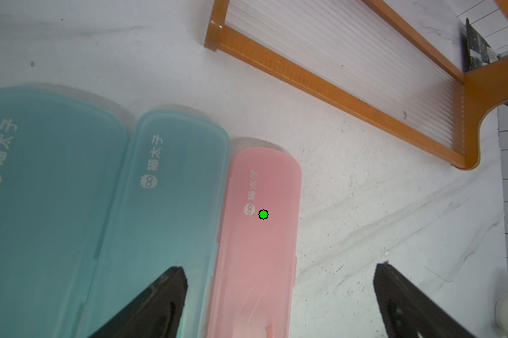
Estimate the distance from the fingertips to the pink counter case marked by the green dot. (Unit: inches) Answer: 3.6
